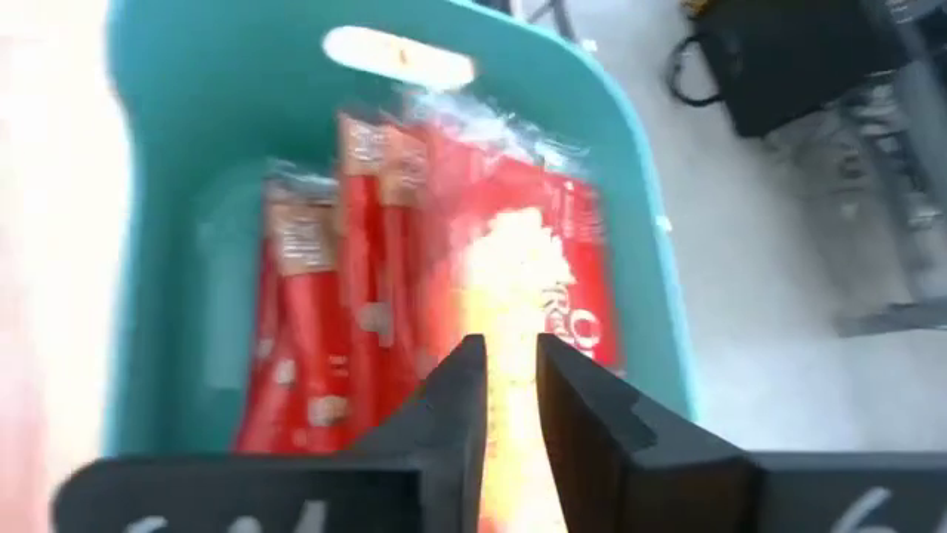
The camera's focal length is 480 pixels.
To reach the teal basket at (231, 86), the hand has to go left.
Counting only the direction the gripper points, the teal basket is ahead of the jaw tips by 10 cm.
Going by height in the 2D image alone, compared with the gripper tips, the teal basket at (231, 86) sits higher.
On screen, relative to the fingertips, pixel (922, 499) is lower.
